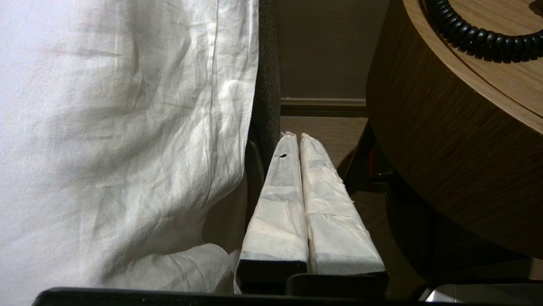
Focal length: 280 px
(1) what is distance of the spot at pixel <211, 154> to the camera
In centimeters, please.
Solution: about 20.8 cm
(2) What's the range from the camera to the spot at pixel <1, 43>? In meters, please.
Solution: about 0.135 m
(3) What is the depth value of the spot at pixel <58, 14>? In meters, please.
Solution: about 0.144 m
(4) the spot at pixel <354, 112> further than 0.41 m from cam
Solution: yes
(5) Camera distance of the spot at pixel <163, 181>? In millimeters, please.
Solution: about 174 mm
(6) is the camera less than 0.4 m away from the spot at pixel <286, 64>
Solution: no
